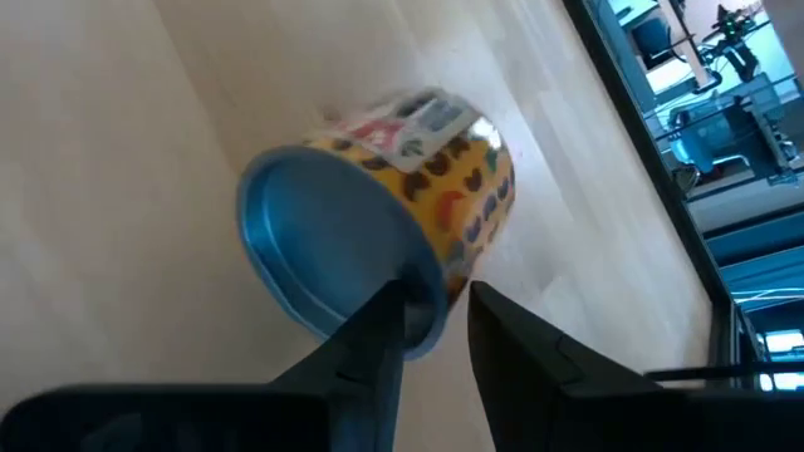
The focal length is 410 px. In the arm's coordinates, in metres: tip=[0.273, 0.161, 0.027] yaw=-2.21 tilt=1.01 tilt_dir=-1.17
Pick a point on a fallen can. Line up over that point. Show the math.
Fallen can: pixel (376, 215)
Going straight down, the gripper lands at: (344, 326)
Error right in the image ~ -0.024 m, ignoring height (the point only appears right of the landing spot because of the viewpoint)
Error up in the image ~ 0.014 m
Image right, in the arm's axes = (cos(yaw), sin(yaw)) = (cos(-2.21), sin(-2.21)) = (-0.597, -0.803)
Image up, in the arm's axes = (-sin(yaw), cos(yaw)) = (0.803, -0.597)
Move = error right * image right + error up * image up = -0.024 * (-0.597, -0.803) + 0.014 * (0.803, -0.597) = (0.026, 0.011) m
Target = tip + move = (0.273, 0.161) + (0.026, 0.011) = (0.299, 0.172) m
Length of the move = sqrt(0.026**2 + 0.011**2) = 0.028 m
Already lined up (within 0.02 m)? 0.028 >= 0.02, so no
